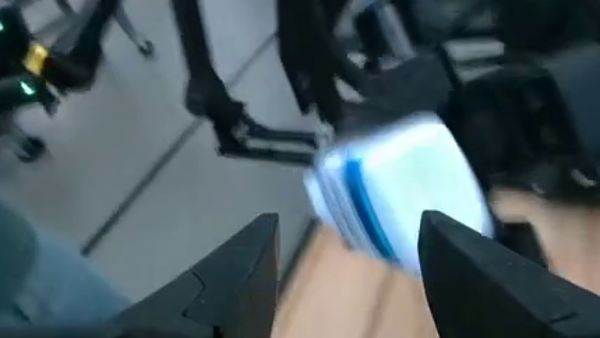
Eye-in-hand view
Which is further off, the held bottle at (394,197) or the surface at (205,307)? My answer is the held bottle at (394,197).
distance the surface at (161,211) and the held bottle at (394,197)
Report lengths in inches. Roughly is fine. 89 in
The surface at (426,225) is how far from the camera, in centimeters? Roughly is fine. 10 cm.
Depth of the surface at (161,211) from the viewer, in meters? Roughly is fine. Approximately 2.29 m.
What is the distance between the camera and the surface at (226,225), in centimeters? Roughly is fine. 208 cm from the camera.
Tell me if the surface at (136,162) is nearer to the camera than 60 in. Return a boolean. false
